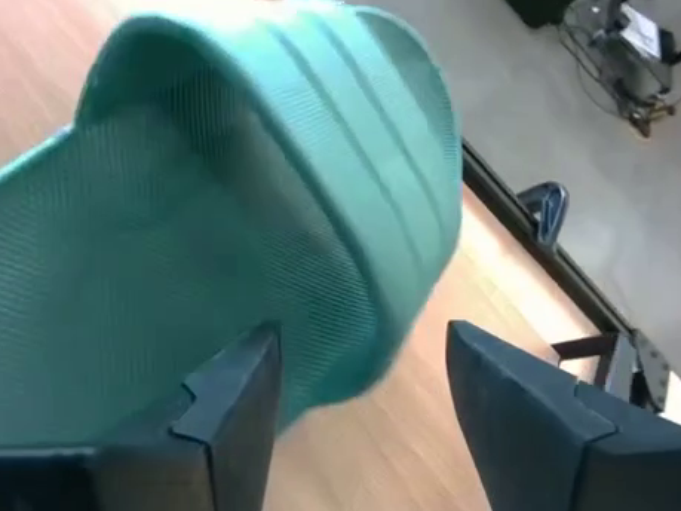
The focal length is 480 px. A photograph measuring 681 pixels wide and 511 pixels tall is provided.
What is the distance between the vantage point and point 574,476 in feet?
0.202

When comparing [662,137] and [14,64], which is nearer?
[14,64]

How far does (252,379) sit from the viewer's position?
0.256 feet

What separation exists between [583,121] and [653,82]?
0.695 metres

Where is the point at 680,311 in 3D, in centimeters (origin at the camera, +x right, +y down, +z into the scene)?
(168.9, 27.7, 241.5)

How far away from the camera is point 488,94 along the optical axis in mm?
2148

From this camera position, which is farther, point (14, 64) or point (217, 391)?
point (14, 64)

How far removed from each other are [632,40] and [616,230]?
1173mm

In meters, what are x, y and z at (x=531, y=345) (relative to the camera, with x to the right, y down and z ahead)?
(0.178, 0.084, 0.452)

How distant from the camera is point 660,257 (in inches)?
97.59

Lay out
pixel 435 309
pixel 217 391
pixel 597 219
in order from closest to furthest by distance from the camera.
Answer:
pixel 217 391 < pixel 435 309 < pixel 597 219

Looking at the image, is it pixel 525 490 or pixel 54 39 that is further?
pixel 54 39

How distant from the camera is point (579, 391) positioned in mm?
72

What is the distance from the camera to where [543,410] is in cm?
6.8

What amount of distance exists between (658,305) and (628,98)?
49.69 inches

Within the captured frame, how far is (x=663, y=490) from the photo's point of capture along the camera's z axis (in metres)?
0.048

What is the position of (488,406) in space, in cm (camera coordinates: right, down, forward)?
(2.6, 2.6, 8.5)

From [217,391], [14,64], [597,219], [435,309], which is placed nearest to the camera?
[217,391]

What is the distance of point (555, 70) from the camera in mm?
2505

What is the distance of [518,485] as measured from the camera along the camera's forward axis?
0.249 feet

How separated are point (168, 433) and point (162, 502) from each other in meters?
0.014

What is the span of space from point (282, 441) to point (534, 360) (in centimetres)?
24.9

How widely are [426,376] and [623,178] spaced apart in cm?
262.0
